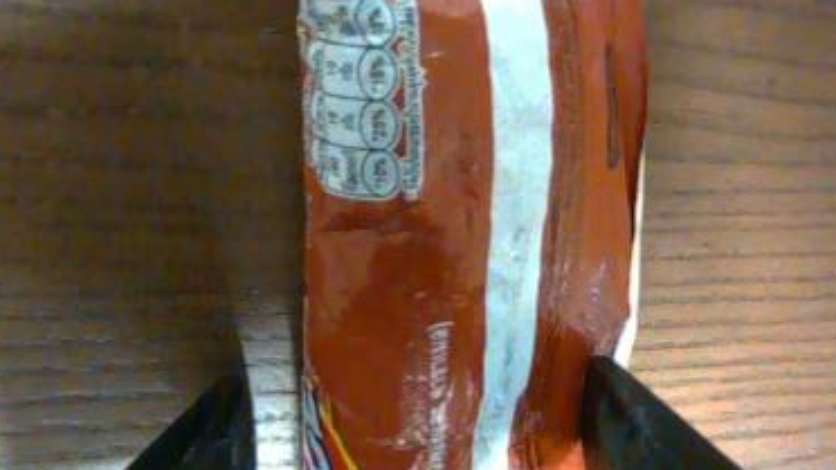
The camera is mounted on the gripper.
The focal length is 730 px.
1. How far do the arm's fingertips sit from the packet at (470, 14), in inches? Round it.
Estimated at 2 inches.
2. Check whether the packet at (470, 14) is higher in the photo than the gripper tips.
Yes.
